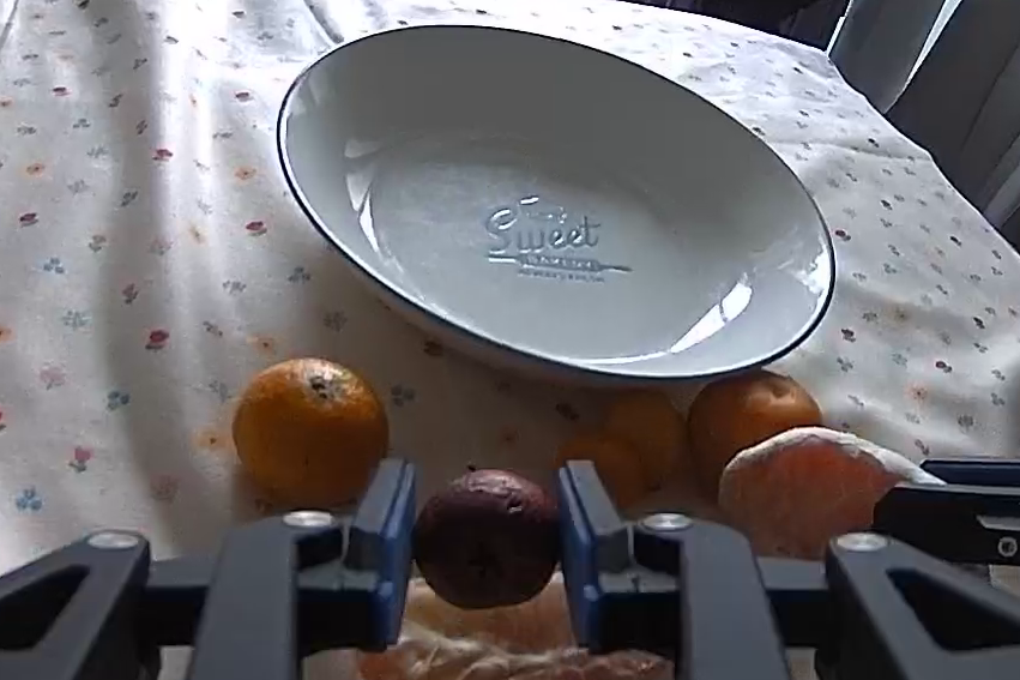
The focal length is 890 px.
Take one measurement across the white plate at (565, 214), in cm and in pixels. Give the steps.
Real size ≈ 20.2 cm
Edge pixels: (278, 143), (833, 270)
Size in the image = √((833 - 278)² + (270 - 143)²) = 569 px
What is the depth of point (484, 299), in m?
0.302
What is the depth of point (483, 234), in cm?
32.9
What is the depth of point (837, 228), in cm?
40.7
